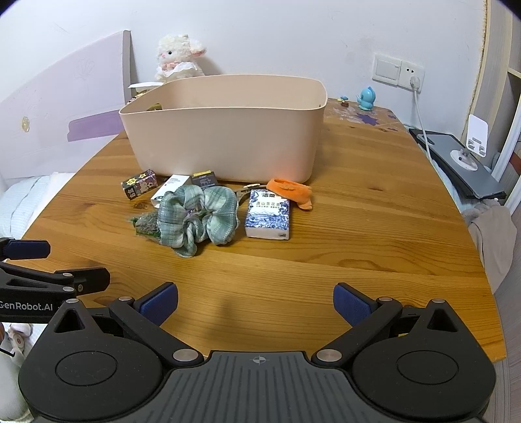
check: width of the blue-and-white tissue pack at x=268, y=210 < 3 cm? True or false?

False

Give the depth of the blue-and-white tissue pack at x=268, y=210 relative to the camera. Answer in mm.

273 mm

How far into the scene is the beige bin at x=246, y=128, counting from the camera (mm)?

265 mm

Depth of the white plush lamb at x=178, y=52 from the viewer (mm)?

524 mm

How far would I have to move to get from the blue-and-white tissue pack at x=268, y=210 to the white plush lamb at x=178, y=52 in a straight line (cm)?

59.5 cm

